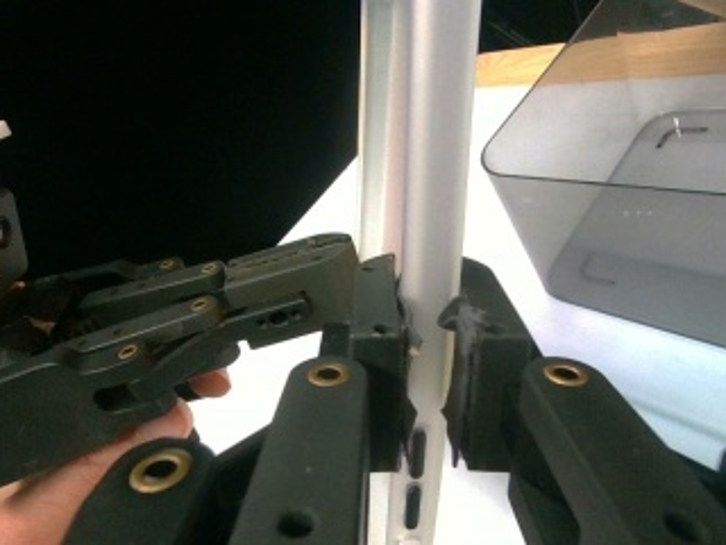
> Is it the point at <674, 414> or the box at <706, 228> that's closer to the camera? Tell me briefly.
That's the box at <706, 228>.
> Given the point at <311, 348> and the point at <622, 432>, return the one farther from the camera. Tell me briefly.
The point at <311, 348> is farther.
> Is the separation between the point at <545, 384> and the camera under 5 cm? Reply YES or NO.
NO.
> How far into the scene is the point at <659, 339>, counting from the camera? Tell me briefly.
Around 23.6 cm.
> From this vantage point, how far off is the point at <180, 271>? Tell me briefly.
Estimated at 17.7 cm.
